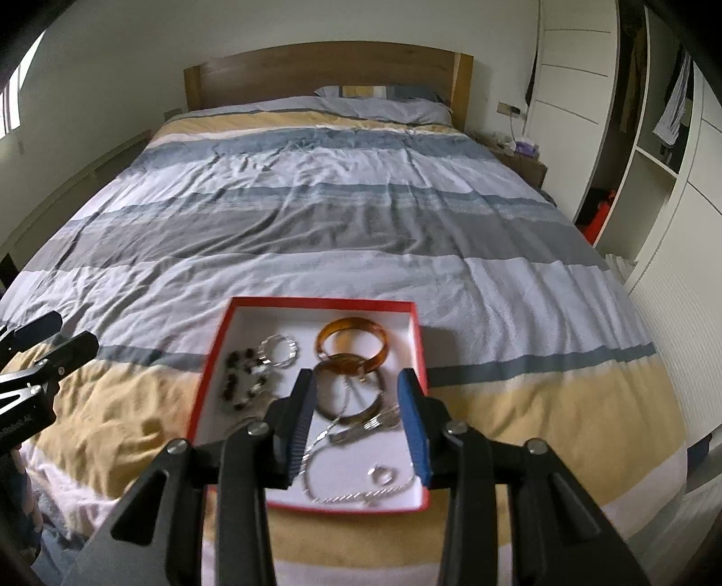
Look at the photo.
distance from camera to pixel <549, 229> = 472 mm
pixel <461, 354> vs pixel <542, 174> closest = pixel <461, 354>
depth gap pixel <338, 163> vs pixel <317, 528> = 511 mm
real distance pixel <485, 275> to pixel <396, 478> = 292 mm
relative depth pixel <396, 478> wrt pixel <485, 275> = -162 mm
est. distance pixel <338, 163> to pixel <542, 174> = 1414 mm
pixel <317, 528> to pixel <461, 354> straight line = 225 mm
